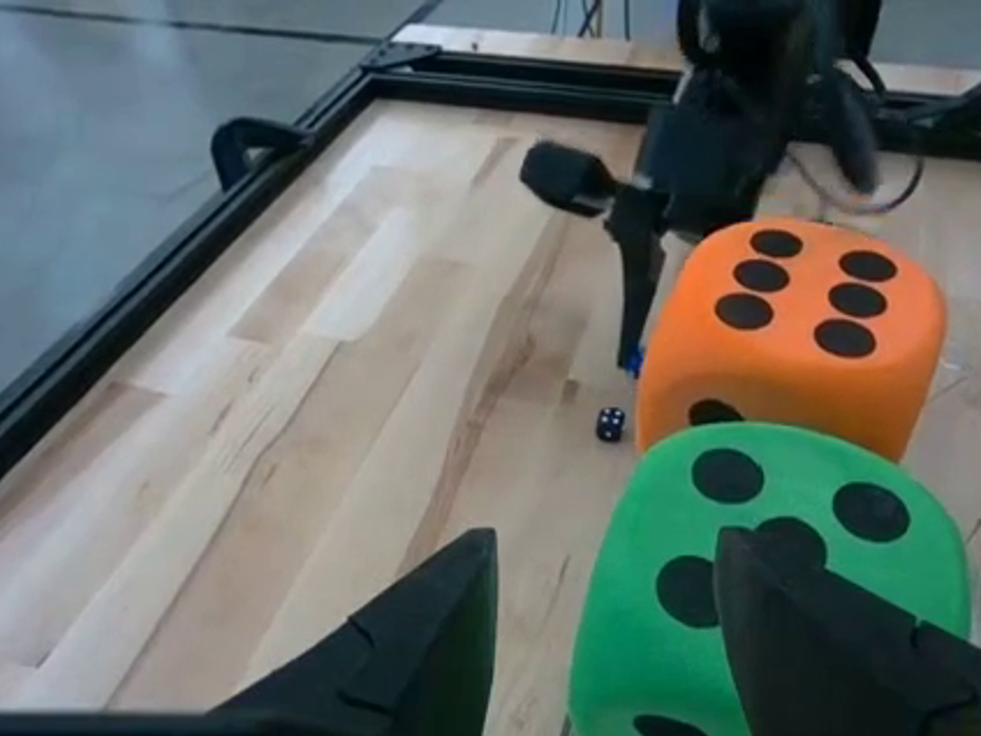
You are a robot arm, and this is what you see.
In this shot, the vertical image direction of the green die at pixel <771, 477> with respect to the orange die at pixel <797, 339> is down.
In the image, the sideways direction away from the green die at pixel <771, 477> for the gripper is left.
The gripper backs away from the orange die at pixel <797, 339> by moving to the left.
